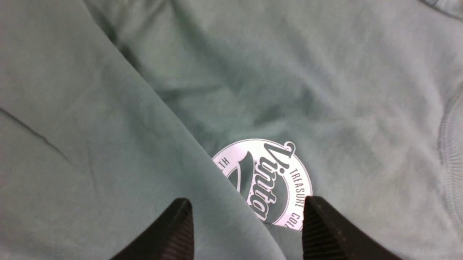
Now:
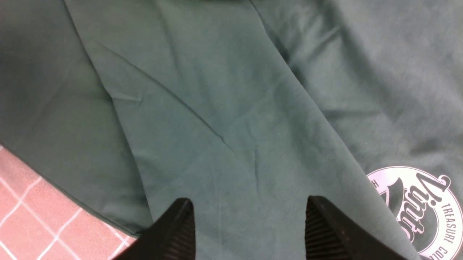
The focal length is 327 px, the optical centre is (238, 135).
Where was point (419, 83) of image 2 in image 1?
[255, 51]
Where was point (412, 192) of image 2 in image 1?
[262, 163]
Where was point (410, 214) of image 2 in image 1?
[262, 186]
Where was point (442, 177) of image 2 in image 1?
[287, 144]
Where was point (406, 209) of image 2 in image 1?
[257, 182]
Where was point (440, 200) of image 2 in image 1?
[287, 167]
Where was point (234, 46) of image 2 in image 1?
[48, 28]
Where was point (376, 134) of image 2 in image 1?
[218, 110]
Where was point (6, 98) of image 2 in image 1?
out of view
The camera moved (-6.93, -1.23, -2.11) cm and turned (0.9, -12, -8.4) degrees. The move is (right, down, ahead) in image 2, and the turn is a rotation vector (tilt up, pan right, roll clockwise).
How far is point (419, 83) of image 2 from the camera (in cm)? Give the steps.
In image 1: (255, 51)
Lens distortion: small
Without the rotation = (255, 51) rotated by (-0.9, 12, 8.4) degrees = (337, 62)
Parallax in x = 337 - 419 = -82 px
Pixels from centre = 337 - 238 = 99 px
Depth = (focal length * move right - pixels from centre * move ahead) / parallax = (327 * (-6.93) - 99 * (-2.11)) / (-82) = (-2266.11 - (-208.89)) / (-82) = -2057.22 / (-82) = 25.1 cm
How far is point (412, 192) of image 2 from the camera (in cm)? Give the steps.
In image 1: (262, 163)
Lens distortion: small
Without the rotation = (262, 163) rotated by (-0.9, 12, 8.4) degrees = (328, 178)
Parallax in x = 328 - 412 = -84 px
Pixels from centre = 328 - 238 = 90 px
Depth = (focal length * move right - pixels from centre * move ahead) / parallax = (327 * (-6.93) - 90 * (-2.11)) / (-84) = (-2266.11 - (-189.9)) / (-84) = -2076.21 / (-84) = 24.7 cm
